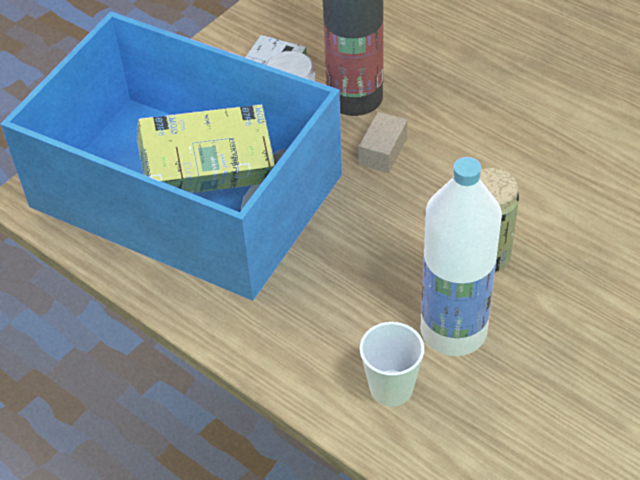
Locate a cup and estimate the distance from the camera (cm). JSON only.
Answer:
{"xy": [391, 356], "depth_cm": 151.6}

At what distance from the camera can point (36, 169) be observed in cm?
165.4

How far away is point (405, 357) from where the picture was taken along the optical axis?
150.8 cm

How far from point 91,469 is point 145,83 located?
0.803 m

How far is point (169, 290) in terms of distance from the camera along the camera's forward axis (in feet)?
5.368

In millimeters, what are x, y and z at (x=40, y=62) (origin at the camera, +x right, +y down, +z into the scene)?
(-696, -442, 2977)

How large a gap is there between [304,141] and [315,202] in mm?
142

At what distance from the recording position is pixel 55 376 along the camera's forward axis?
7.795 ft

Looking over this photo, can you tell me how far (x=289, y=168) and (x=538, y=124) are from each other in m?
0.451

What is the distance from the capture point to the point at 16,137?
161.8cm

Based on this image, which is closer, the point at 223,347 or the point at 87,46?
the point at 223,347

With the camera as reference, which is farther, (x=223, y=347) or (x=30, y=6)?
(x=30, y=6)

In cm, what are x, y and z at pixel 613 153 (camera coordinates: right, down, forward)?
(43.4, -12.8, 176.8)

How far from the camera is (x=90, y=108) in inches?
70.22

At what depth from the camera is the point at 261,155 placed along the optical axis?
1635mm

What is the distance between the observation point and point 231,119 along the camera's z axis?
1.645 metres

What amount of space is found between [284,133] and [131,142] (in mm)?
245

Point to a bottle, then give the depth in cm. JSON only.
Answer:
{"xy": [459, 262], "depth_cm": 140.1}

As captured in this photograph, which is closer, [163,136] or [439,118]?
[163,136]
